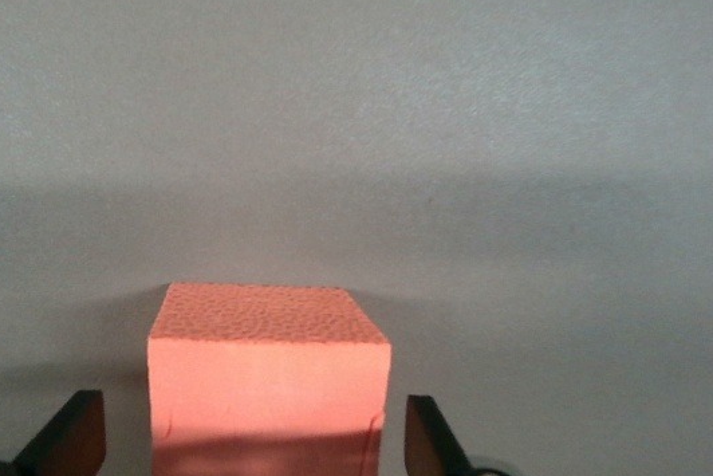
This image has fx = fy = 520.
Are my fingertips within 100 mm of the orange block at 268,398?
Yes.
